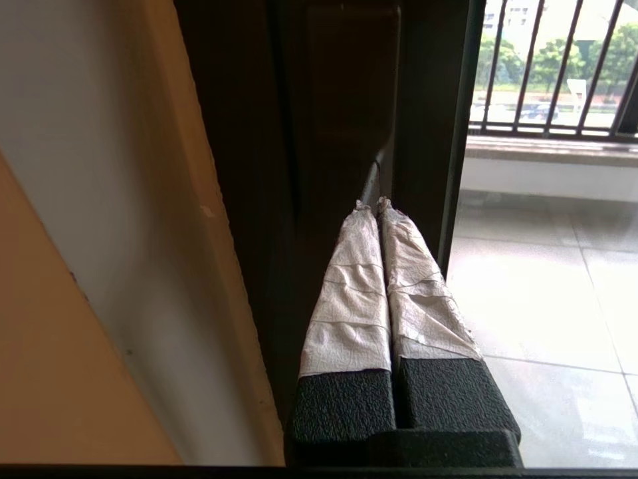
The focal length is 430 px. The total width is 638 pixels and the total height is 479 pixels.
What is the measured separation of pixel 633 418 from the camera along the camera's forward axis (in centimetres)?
108.5

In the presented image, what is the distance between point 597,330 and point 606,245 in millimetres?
411

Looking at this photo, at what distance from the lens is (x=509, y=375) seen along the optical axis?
1210 mm

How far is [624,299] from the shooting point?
53.48 inches

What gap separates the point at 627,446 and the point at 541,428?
0.668 ft

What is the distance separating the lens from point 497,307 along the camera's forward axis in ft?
4.57

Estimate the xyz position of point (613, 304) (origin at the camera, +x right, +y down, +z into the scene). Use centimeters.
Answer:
(95.9, 21.1, 134.4)

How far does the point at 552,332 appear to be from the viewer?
1.30 meters

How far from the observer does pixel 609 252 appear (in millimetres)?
1512

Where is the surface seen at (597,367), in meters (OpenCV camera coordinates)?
(0.810, 0.372, 1.199)

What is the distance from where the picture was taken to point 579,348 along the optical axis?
1247 mm

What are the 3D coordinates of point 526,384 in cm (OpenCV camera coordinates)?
(58.8, 41.1, 118.5)

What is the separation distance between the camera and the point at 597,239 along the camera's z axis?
1560 mm

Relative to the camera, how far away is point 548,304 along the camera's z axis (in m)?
1.38
